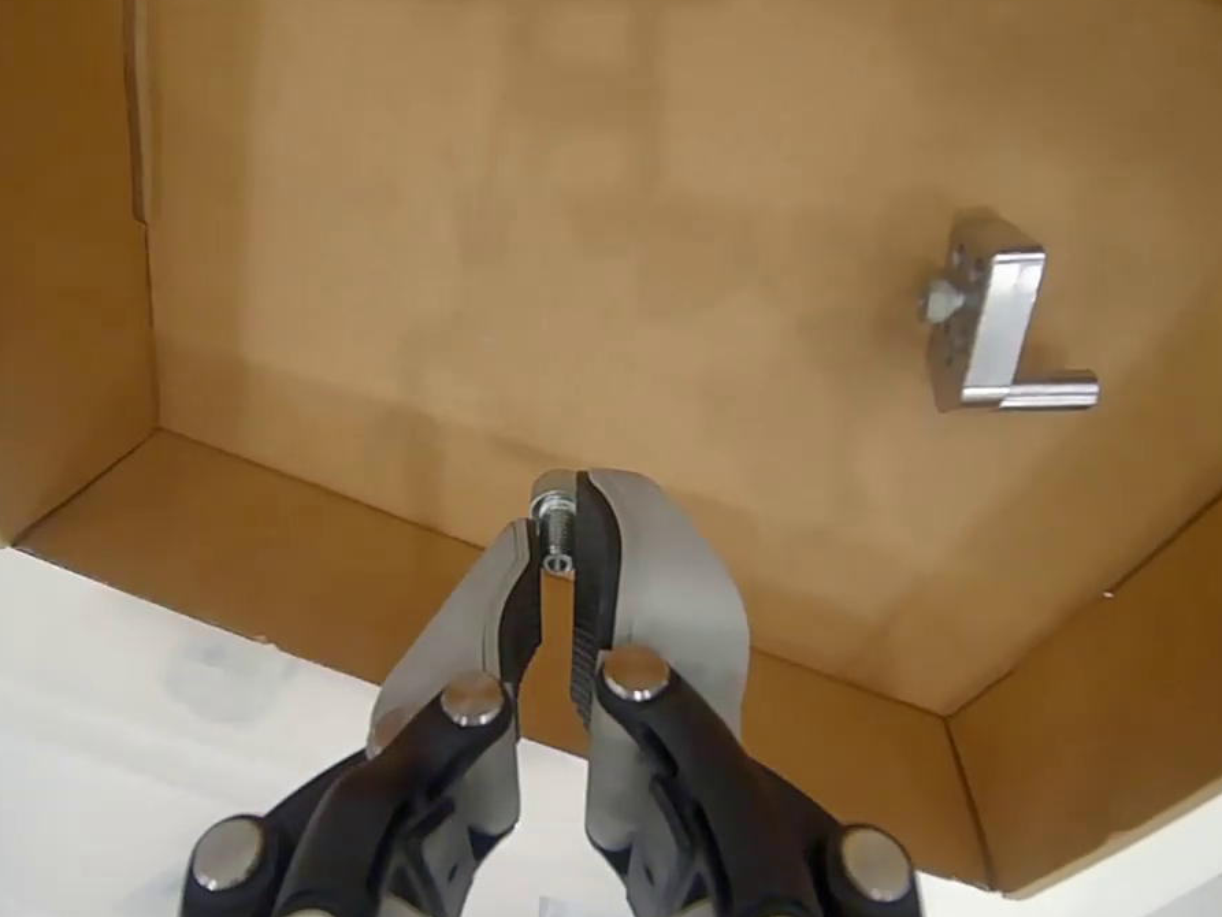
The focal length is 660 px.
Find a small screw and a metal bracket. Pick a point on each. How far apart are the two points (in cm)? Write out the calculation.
Small screw: at (557, 508), depth ≈ 12.8 cm
Metal bracket: at (998, 336), depth ≈ 13.8 cm
Offset in the image plane ≈ 10.0 cm
Depth offset = 13.8 − 12.8 = 1.0 cm
Total distance = √(offset in the image plane² + depth offset²) = √(10.0² + 1.0²) = 10.0 cm
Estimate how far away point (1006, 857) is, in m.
0.195
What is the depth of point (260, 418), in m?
0.206
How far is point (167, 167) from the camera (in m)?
0.165
